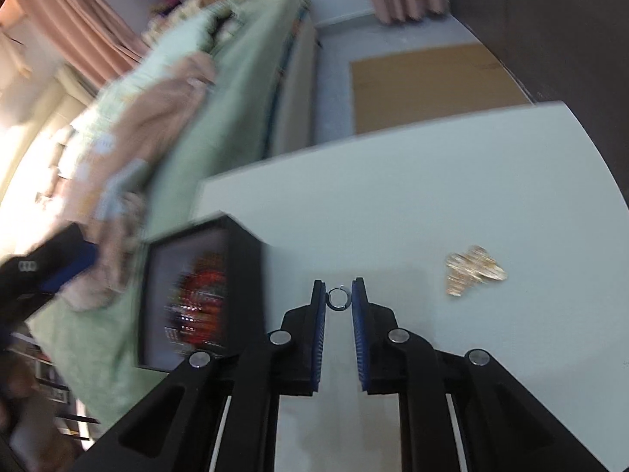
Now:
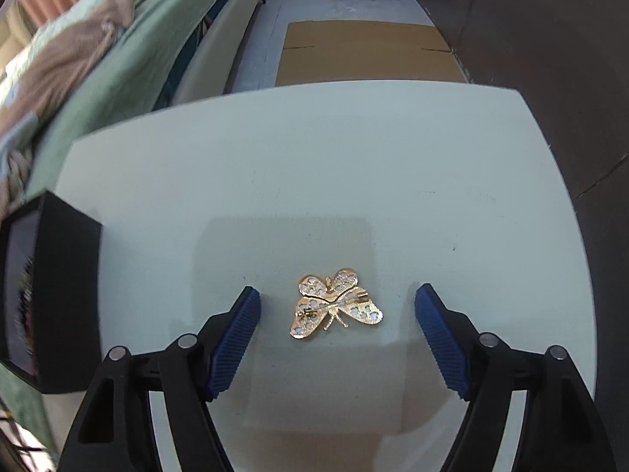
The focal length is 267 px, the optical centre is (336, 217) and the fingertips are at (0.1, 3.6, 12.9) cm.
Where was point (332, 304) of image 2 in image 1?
[471, 269]
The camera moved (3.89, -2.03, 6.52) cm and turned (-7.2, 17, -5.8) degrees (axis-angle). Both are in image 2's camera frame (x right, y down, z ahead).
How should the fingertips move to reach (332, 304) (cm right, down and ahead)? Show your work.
Match in image 1: (471, 269)
Lens distortion: too large to triangulate
Depth ≈ 11.8 cm
Right of the camera ≈ -0.2 cm
Down from the camera ≈ 4.0 cm
From the fingertips = (right, down, depth) - fingertips = (-0.2, 4.0, 11.8) - (0.1, 3.6, 12.9) = (-0.3, 0.4, -1.1) cm
Between the fingers? yes
